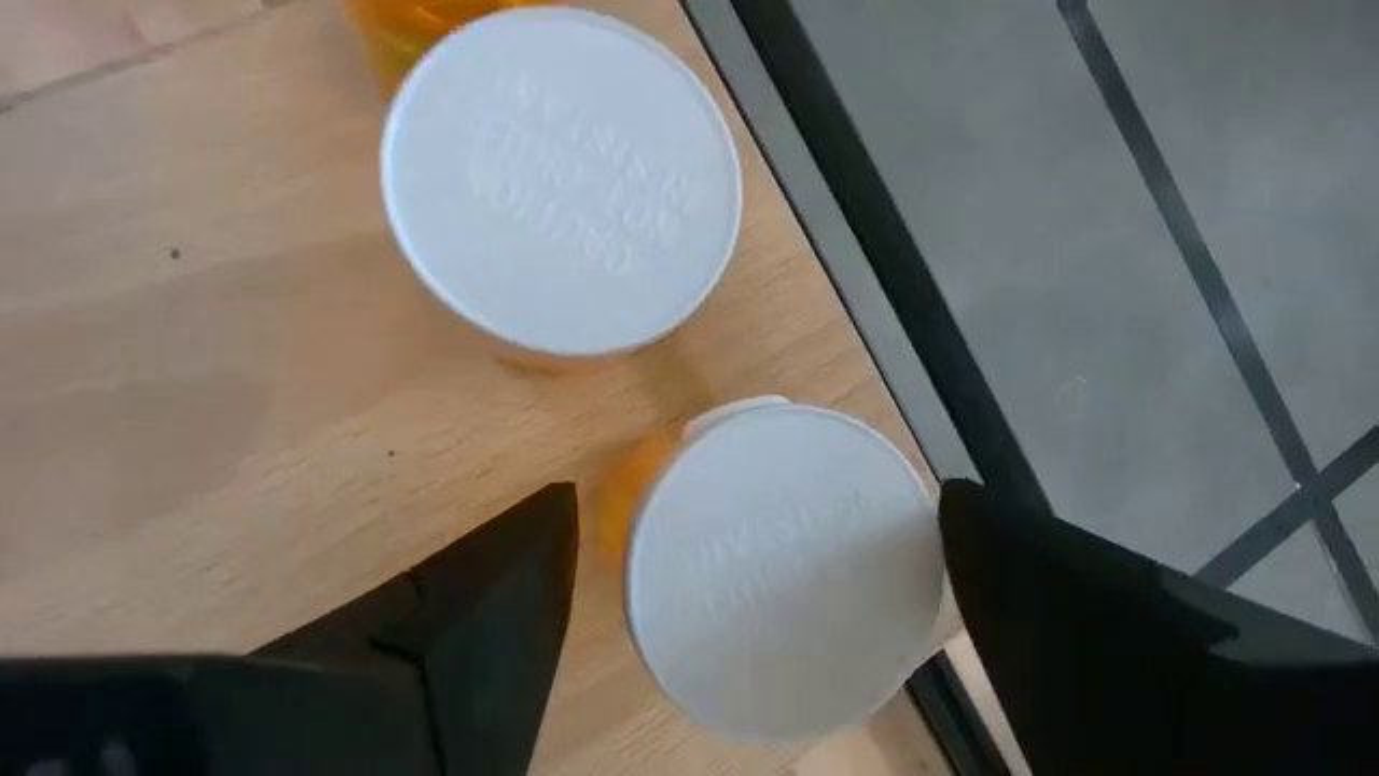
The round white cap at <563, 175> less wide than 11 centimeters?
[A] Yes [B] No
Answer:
A
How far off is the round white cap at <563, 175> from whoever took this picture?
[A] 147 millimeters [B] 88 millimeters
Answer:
B
